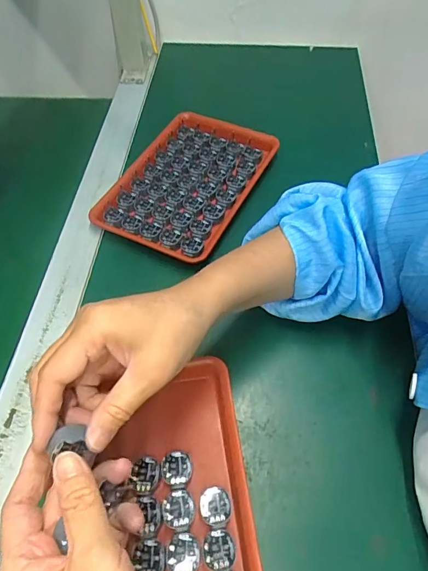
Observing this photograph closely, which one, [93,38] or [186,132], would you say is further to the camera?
[93,38]

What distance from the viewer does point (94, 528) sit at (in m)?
0.211

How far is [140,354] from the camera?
0.264m

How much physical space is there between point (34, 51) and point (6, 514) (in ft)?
2.795

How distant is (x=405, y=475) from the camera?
35.8 cm

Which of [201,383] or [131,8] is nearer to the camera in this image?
[201,383]

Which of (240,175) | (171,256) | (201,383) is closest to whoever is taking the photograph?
(201,383)

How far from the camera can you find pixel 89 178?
55.5cm

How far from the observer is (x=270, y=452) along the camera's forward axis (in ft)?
1.202

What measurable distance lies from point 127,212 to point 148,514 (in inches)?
12.95

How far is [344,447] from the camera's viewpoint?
1.212 feet

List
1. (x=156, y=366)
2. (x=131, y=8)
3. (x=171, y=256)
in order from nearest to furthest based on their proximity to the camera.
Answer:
1. (x=156, y=366)
2. (x=171, y=256)
3. (x=131, y=8)

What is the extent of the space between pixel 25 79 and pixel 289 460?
2.936ft

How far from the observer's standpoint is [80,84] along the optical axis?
0.859 metres

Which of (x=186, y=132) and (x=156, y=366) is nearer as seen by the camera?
(x=156, y=366)

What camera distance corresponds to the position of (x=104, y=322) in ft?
0.841

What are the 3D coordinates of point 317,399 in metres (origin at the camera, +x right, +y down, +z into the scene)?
(0.096, 0.106, 0.390)

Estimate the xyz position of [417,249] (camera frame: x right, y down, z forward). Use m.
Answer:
(0.145, -0.026, 0.299)

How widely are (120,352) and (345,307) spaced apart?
22.0 cm

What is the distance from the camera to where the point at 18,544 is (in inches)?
8.62

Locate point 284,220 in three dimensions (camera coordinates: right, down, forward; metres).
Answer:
(0.063, -0.058, 0.375)

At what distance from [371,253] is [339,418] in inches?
5.92

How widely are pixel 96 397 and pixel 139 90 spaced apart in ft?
1.829
